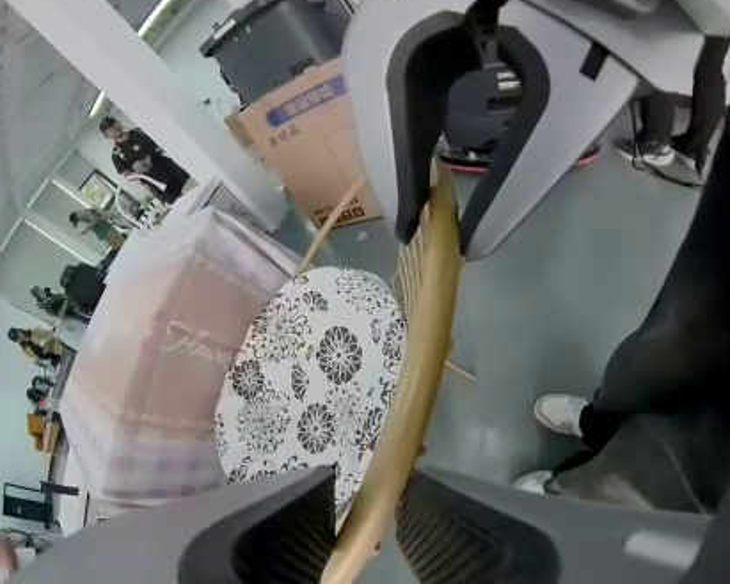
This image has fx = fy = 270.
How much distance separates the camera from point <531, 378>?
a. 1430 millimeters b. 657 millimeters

b

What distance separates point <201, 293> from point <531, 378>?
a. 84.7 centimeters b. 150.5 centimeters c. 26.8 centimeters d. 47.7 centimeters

a

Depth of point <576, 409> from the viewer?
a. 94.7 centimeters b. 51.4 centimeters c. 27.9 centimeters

b

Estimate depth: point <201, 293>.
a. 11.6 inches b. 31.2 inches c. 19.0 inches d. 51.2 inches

c

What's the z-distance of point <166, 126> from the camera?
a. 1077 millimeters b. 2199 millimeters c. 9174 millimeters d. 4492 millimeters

a

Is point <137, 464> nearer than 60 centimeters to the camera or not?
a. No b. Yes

b

